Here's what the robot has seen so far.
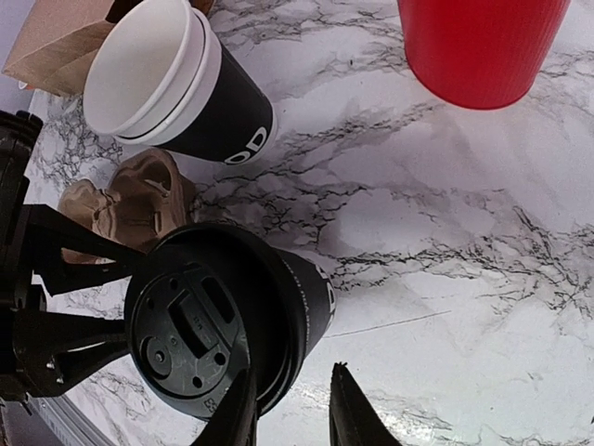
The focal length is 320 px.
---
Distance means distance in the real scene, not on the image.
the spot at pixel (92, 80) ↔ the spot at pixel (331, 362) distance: 9.6 in
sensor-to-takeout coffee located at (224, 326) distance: 4.2 in
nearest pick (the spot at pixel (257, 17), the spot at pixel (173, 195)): the spot at pixel (173, 195)
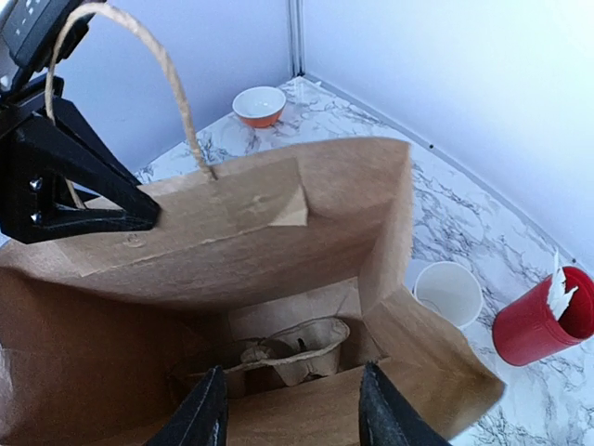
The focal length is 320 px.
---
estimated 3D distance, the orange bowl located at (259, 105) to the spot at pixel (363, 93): 10.2 in
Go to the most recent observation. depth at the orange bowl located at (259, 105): 28.0 in
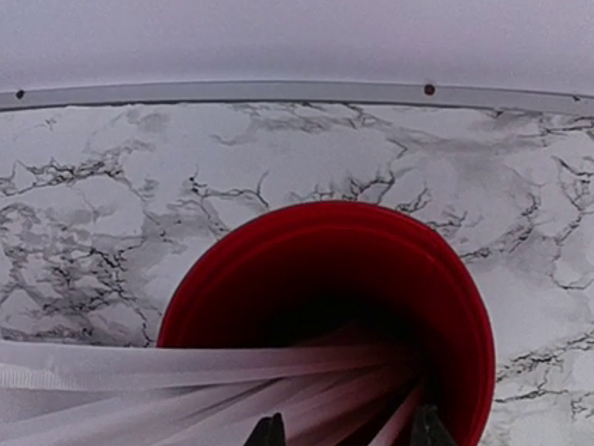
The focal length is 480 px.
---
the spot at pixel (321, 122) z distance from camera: 14.2 in
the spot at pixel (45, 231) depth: 13.8 in
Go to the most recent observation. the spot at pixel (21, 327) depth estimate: 12.5 in
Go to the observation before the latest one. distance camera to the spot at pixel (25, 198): 4.5 in
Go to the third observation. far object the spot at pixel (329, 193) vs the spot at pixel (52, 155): the spot at pixel (52, 155)
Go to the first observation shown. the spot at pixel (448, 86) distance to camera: 7.1 in
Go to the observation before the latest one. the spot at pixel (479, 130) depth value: 21.3 in
